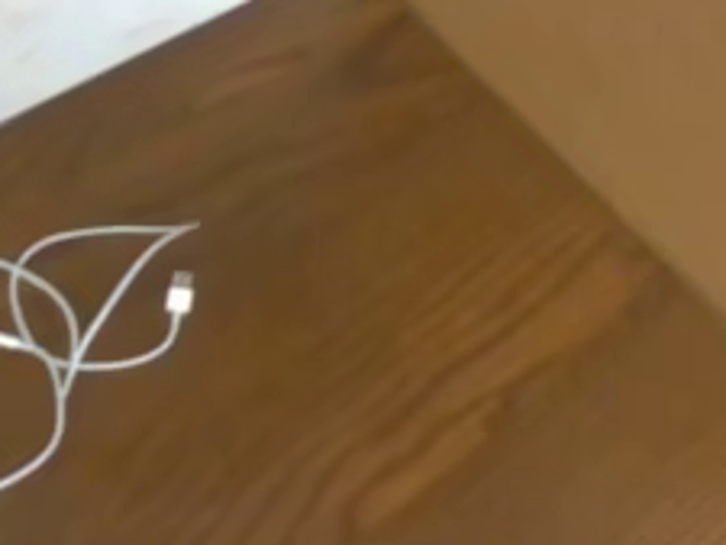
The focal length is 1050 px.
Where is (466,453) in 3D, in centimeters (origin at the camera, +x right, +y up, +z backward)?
(6.1, -10.5, -60.1)

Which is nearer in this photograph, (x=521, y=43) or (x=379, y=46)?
(x=521, y=43)

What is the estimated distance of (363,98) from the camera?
0.733m

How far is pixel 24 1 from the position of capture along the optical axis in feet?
2.076

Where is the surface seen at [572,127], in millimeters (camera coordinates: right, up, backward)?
(140, 94, -703)

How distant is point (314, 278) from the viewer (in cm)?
65.3

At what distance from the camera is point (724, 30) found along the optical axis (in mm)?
564

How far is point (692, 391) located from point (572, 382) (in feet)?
0.250

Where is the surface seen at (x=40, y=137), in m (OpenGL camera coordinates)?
(-0.205, 0.085, -0.687)

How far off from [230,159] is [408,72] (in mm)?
146

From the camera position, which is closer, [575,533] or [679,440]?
[575,533]

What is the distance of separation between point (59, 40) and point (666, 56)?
0.365 m

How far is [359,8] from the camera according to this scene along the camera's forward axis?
0.776 metres

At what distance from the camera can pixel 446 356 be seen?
2.078 feet

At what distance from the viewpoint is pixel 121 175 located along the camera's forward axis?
0.678 meters

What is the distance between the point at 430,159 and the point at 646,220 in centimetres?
14.8

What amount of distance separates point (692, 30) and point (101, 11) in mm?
357

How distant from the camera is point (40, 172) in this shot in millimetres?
672

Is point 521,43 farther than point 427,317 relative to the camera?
Yes

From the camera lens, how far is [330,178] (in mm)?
694

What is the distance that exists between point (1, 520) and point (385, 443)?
21.4 cm

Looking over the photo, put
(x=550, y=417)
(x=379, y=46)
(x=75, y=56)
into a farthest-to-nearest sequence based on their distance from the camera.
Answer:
(x=379, y=46) > (x=75, y=56) > (x=550, y=417)

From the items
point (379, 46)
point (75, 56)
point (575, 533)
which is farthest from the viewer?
point (379, 46)
